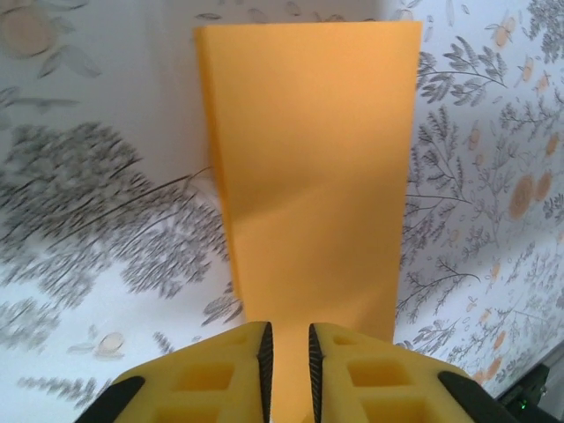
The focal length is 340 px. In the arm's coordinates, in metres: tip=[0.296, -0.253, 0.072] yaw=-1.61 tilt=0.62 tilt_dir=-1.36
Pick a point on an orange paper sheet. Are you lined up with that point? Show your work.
Orange paper sheet: at (310, 101)
Going straight down, the gripper lands at: (208, 262)
Error right in the picture ≈ 0.038 m
Error up in the picture ≈ 0.061 m
Picture right, in the arm's axes = (cos(yaw), sin(yaw)) = (cos(-1.61), sin(-1.61)) = (-0.039, -0.999)
Picture up, in the arm's axes = (-sin(yaw), cos(yaw)) = (0.999, -0.039)
Move = error right · picture right + error up · picture up = 0.038 · (-0.039, -0.999) + 0.061 · (0.999, -0.039) = (0.059, -0.040) m
New position = tip + move = (0.296, -0.253) + (0.059, -0.040) = (0.355, -0.293) m
Length of the move = √(0.059² + (-0.040)²) = 0.071 m
Lined up (within 0.02 m)? 0.071 ≥ 0.02, so no
